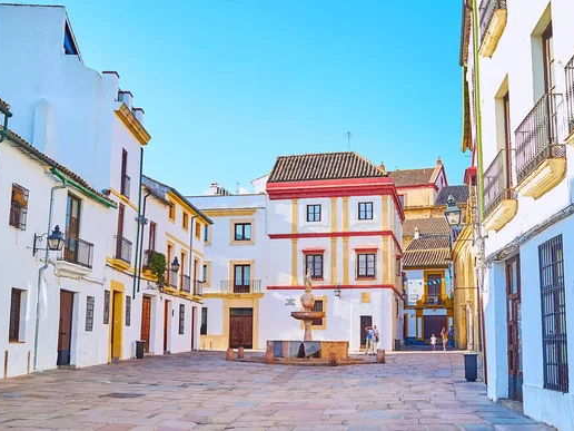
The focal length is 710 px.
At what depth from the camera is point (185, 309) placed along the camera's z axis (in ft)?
105

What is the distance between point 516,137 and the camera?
9.62 meters

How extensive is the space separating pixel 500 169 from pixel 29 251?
425 inches

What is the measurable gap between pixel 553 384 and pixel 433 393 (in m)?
5.06

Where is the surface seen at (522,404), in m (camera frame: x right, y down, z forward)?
(3.27, 2.63, 9.84)

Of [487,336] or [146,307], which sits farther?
[146,307]

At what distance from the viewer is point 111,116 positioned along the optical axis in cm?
2146

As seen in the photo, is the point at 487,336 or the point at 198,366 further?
the point at 198,366

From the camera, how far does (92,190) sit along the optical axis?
1947 cm

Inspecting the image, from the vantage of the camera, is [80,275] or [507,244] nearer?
[507,244]

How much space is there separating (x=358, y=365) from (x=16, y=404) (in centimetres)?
1359

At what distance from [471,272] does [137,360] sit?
1740cm

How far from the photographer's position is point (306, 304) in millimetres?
25019

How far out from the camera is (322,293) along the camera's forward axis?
36.6m

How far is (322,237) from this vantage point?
37290 mm

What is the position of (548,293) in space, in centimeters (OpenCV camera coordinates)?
(317, 94, 855)

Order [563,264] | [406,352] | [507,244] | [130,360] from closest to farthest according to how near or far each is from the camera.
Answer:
[563,264] → [507,244] → [130,360] → [406,352]

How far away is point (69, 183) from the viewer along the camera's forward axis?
1791cm

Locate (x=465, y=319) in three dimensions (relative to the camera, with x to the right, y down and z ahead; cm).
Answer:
(1004, 582, 3974)

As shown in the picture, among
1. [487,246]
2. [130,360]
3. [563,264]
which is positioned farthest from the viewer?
[130,360]

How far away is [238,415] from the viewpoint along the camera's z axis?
10.0 m

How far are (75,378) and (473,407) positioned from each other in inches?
346

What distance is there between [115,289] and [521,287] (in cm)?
1517
